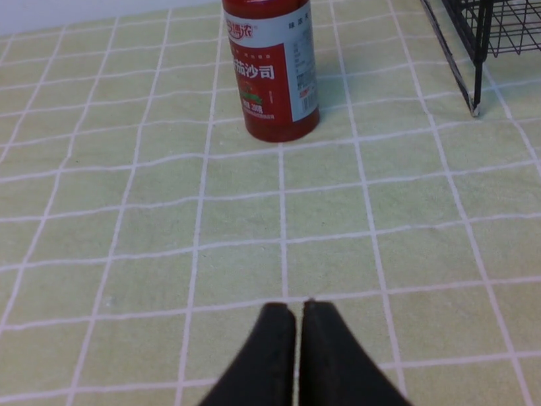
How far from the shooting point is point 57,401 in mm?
267

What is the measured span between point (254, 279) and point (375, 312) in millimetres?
64

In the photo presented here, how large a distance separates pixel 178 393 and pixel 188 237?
3.71 inches

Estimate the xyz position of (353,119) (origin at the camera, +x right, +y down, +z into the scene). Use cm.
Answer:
(5.5, -5.5, 39.2)

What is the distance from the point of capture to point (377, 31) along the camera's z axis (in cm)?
47.4

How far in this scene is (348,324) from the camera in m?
0.276

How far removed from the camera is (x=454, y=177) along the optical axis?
1.109 feet

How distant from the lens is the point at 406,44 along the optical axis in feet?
1.489

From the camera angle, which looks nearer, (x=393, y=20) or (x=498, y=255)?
(x=498, y=255)

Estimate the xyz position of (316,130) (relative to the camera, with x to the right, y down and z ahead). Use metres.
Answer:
(0.030, -0.048, 0.389)

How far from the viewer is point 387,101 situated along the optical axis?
0.401 m

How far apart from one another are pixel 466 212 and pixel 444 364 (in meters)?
0.094

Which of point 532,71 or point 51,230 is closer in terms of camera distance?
point 51,230

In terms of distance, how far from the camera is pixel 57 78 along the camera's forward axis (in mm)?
489

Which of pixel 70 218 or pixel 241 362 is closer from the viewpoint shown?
pixel 241 362

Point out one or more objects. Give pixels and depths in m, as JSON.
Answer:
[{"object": "red-sauce bottle", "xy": [272, 65], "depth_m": 0.346}]

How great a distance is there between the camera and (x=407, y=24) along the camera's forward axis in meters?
0.476

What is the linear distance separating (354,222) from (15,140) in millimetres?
256
